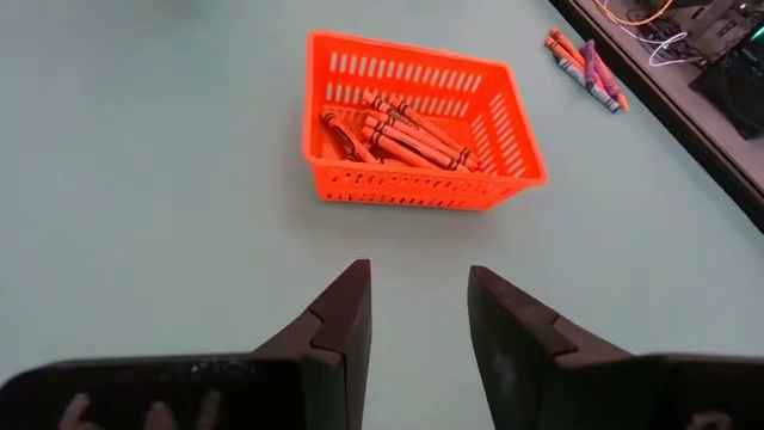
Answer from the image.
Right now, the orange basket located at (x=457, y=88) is 22.9cm from the gripper tips.
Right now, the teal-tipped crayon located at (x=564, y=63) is 38.9cm from the gripper tips.
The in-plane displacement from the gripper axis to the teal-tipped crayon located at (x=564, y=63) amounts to 17.6cm to the right and 6.3cm up.
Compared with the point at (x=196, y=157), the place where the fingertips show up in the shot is lower.
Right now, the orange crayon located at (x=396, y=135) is 18.5cm from the gripper tips.
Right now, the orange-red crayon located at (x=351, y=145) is 17.7cm from the gripper tips.
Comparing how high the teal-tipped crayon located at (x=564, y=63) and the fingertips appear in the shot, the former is higher.
